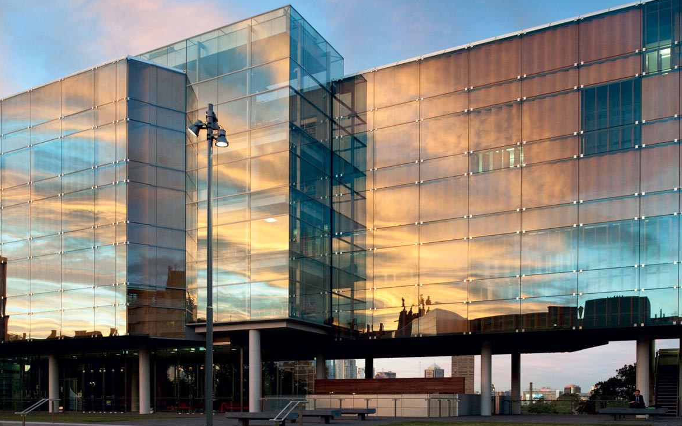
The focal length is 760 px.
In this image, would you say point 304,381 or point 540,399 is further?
point 304,381

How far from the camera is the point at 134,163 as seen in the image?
1659 inches

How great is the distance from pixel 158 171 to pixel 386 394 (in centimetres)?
1762

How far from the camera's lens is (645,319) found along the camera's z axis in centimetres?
3407

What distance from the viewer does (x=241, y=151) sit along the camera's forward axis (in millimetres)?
41418

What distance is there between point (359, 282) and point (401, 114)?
32.5ft

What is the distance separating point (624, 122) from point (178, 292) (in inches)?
989

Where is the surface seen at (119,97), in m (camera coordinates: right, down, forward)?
(-12.56, -6.55, 42.84)

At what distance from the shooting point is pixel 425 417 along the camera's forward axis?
35.3 m

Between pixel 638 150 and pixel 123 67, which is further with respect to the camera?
pixel 123 67

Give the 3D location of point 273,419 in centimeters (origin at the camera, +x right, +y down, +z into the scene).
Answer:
(-236, 717, 2660)

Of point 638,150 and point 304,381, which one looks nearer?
point 638,150

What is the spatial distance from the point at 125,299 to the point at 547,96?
2481 centimetres

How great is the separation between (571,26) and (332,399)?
73.5ft

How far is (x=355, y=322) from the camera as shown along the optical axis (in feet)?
142

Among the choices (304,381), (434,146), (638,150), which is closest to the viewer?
(638,150)

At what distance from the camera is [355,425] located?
94.8ft

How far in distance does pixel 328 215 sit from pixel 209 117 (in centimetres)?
1949

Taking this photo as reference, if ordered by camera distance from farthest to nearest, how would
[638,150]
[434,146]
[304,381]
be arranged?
[304,381] → [434,146] → [638,150]

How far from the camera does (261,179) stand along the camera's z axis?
132 feet

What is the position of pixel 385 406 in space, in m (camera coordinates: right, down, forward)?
(2.18, 9.45, 37.27)

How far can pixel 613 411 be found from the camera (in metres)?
30.5

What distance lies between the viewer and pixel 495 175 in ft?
129
